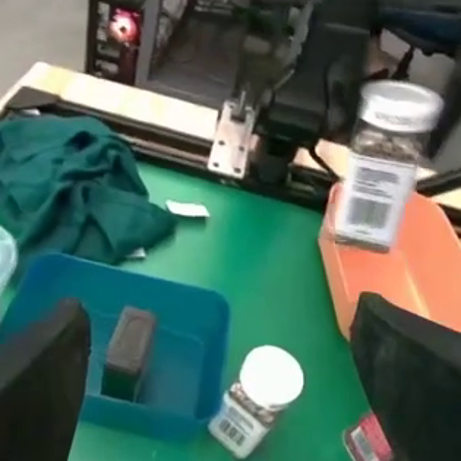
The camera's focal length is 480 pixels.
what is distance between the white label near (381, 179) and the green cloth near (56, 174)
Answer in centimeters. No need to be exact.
Around 36 cm
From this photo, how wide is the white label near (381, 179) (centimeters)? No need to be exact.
Around 4 cm
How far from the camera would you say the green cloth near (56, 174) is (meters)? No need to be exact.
Around 0.54 m
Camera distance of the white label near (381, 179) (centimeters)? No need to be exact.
Around 30 cm
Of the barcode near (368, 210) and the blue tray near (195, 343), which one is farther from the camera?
The blue tray
